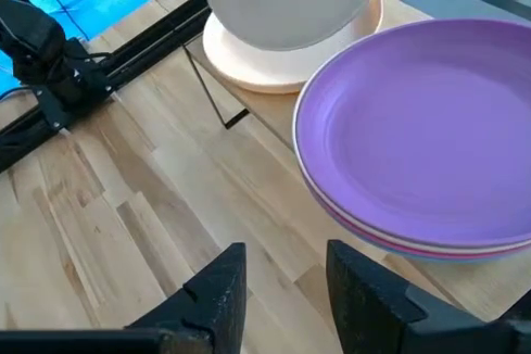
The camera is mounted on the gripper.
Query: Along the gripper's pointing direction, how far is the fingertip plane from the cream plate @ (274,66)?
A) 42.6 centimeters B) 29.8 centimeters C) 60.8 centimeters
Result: B
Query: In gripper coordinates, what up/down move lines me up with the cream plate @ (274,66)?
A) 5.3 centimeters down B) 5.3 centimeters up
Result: B
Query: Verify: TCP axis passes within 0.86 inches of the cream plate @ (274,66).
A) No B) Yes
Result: A
